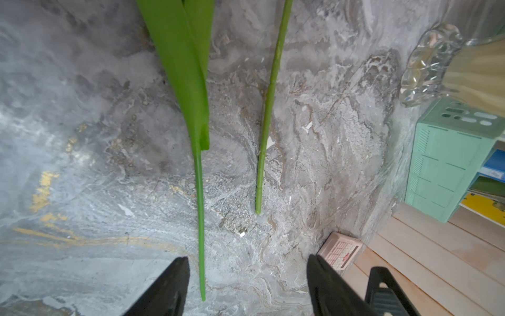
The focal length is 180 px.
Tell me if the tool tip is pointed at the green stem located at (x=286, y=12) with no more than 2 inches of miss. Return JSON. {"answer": false}
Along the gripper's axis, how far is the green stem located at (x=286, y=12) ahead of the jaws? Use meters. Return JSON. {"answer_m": 0.08}
